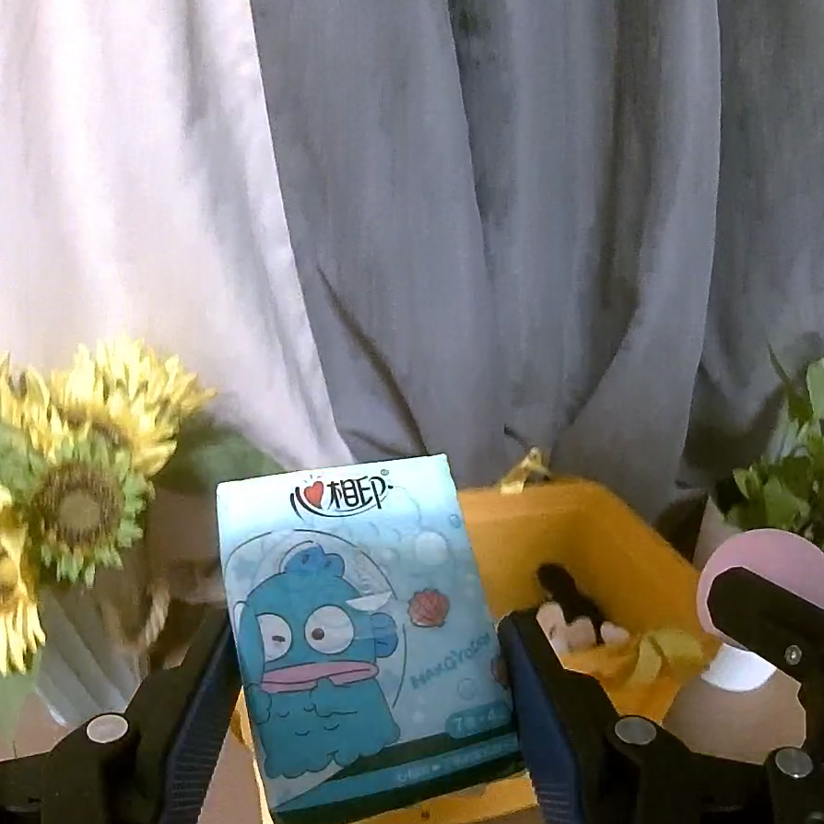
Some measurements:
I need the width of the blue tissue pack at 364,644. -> approx. 48 millimeters
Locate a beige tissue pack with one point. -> I can't answer that: there isn't a beige tissue pack in the photo.
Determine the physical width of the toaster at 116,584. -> No toaster in view, so I can't say.
